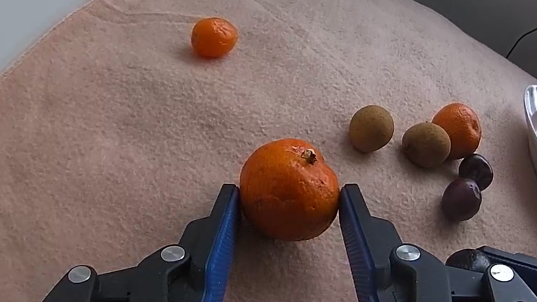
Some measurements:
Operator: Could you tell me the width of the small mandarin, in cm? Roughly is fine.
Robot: Approx. 3 cm
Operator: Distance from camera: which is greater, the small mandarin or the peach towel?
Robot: The small mandarin
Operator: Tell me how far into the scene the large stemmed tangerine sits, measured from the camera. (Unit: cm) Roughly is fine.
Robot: Approx. 11 cm
